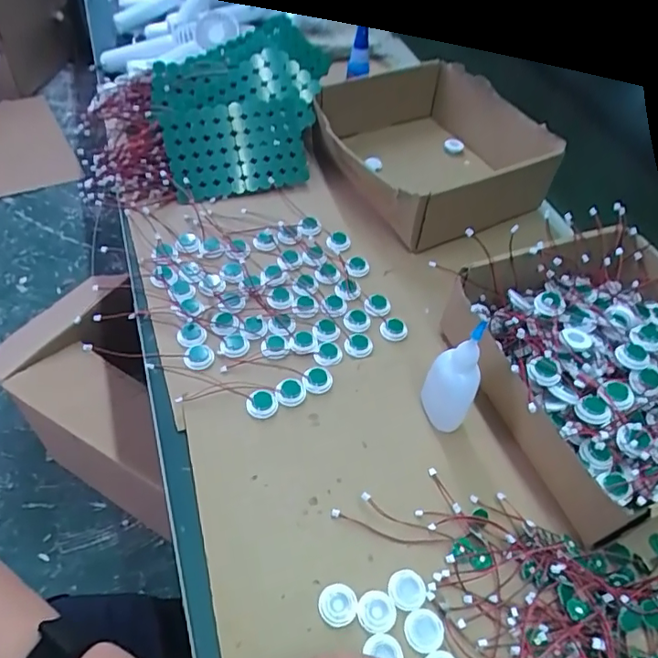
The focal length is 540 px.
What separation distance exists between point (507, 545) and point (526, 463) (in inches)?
2.57

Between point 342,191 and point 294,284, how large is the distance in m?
0.14

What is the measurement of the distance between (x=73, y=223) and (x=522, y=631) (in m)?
1.64

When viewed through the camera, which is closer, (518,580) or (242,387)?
(518,580)

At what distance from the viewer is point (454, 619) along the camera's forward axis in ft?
1.07

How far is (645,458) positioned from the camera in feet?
1.19

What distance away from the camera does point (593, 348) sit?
1.321 feet

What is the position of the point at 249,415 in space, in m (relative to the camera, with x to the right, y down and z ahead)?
(-0.059, 0.064, 0.400)

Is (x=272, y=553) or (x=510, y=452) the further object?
(x=510, y=452)

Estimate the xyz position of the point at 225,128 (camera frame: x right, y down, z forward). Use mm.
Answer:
(-107, -207, 562)

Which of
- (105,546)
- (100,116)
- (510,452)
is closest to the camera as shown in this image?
(510,452)

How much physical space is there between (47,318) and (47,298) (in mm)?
342

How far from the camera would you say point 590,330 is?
0.41 metres

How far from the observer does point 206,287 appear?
47.3 cm

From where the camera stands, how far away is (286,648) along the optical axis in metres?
0.31

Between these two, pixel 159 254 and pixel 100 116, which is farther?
pixel 100 116

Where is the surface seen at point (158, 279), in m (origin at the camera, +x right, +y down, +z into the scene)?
(-0.149, -0.043, 0.475)

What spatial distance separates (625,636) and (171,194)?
1.675 feet

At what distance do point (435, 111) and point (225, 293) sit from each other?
0.41m

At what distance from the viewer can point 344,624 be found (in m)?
0.32

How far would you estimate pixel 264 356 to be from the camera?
1.421 ft

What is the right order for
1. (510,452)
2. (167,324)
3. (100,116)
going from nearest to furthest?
(510,452), (167,324), (100,116)

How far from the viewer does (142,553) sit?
1.03 metres
